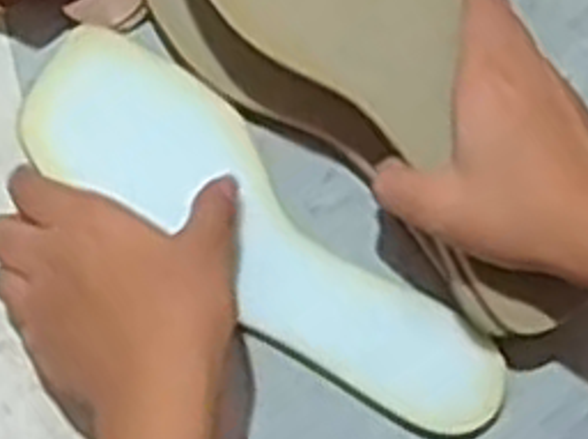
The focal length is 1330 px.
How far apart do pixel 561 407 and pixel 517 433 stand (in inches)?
0.91

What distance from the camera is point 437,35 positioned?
21.17 inches

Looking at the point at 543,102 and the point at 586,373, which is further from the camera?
the point at 586,373

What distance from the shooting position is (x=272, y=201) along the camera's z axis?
57.0 cm

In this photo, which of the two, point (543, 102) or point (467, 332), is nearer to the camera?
point (543, 102)

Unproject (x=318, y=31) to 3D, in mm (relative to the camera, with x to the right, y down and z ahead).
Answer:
(10, -74, 526)

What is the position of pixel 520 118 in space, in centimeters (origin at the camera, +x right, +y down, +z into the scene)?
(8.4, -3.8, 49.7)

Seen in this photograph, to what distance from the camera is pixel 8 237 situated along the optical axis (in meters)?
0.531

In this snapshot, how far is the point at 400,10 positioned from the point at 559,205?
10.7 centimetres

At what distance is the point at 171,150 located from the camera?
567 millimetres

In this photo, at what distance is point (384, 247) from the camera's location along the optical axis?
22.63 inches

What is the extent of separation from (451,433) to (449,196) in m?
0.110

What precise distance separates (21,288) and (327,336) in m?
0.128

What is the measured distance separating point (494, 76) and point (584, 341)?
12.7 cm

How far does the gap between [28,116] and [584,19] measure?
25.0 cm

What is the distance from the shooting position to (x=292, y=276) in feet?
1.856

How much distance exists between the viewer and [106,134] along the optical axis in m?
0.570

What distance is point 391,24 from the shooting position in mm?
533

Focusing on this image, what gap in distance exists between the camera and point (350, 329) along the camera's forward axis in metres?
0.561

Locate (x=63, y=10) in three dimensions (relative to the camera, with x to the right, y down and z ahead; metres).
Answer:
(-0.101, -0.091, 0.582)

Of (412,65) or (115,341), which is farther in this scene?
(412,65)
